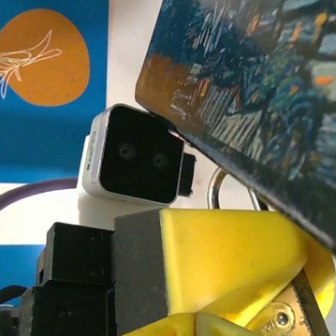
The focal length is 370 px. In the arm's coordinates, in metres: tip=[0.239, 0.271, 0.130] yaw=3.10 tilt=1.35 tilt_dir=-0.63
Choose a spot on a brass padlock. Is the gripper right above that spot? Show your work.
Brass padlock: at (301, 318)
Spot straight below the gripper: (265, 325)
Gap right in the picture ≈ 0.008 m
Gap up in the picture ≈ 0.003 m
Picture right, in the arm's axes = (cos(yaw), sin(yaw)) = (cos(3.10), sin(3.10)) = (-0.999, 0.042)
Picture up, in the arm's axes = (-sin(yaw), cos(yaw)) = (-0.042, -0.999)
Move = gap right × picture right + gap up × picture up = 0.008 × (-0.999, 0.042) + 0.003 × (-0.042, -0.999) = (-0.008, -0.003) m
Goal = tip + move = (0.239, 0.271) + (-0.008, -0.003) = (0.231, 0.268) m
Distance to move = √((-0.008)² + (-0.003)²) = 0.009 m
Lined up (within 0.02 m)? 0.009 < 0.02, so yes
